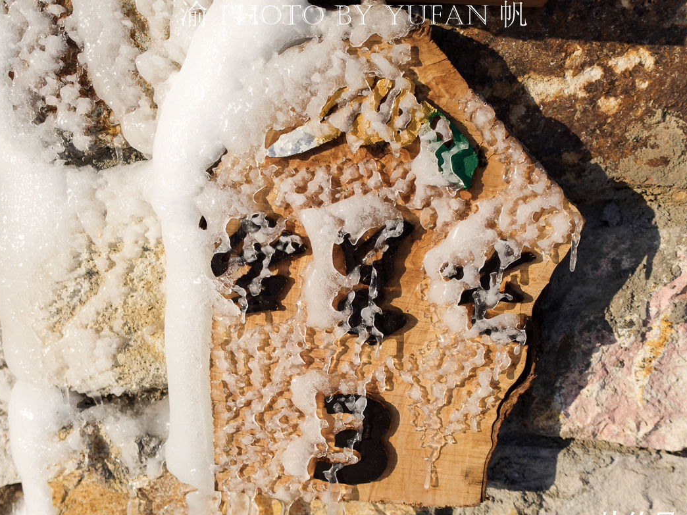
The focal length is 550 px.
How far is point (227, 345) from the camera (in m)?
0.386
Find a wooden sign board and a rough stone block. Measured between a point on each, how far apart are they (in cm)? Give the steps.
Wooden sign board: pixel (408, 354), depth ~ 38.6 cm
Rough stone block: pixel (636, 329), depth ~ 42.3 cm
Difference across the image ~ 18.1 cm
Depth difference = 42.3 - 38.6 = 3.7 cm
Straight-line distance = sqrt(difference across the image**2 + depth difference**2) = sqrt(18.1**2 + 3.7**2) = 18.5 cm
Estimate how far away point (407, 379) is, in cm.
39.0
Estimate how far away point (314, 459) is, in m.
0.400
